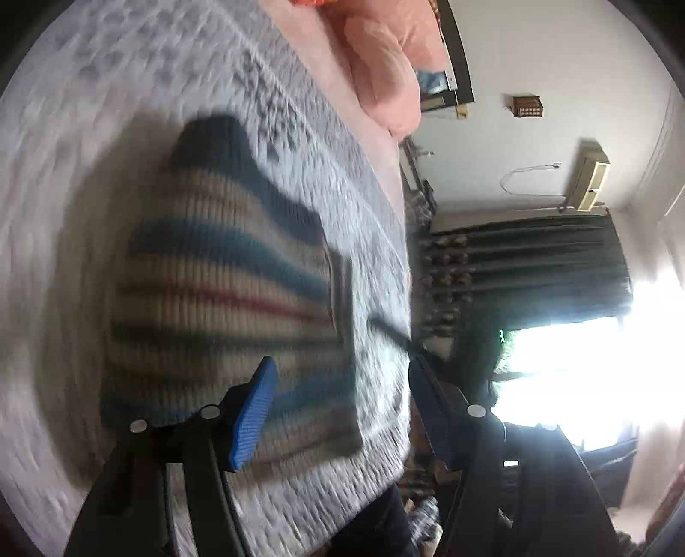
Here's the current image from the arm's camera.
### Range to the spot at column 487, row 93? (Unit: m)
1.26 m.

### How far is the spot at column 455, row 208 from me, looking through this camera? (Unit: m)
2.62 m.

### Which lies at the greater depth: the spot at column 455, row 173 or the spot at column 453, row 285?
The spot at column 453, row 285.

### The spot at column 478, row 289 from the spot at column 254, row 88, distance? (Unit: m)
2.60 m.

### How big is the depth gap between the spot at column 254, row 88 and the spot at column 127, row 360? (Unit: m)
0.12 m.

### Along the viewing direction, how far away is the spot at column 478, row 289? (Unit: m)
2.37 m.

